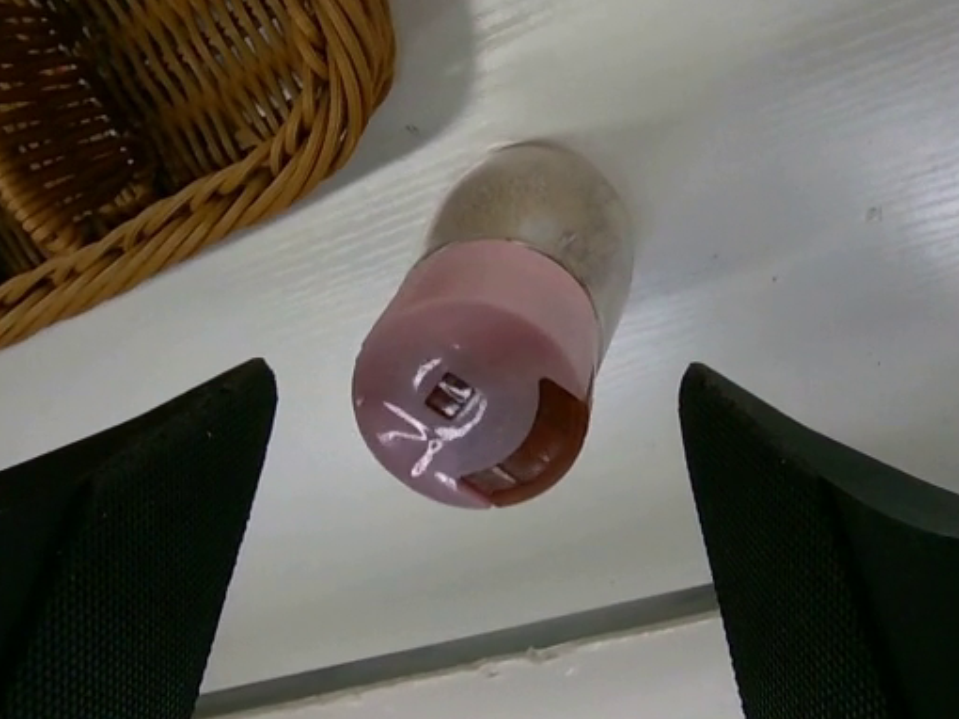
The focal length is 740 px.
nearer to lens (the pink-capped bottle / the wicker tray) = pink-capped bottle
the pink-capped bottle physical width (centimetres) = 4.2
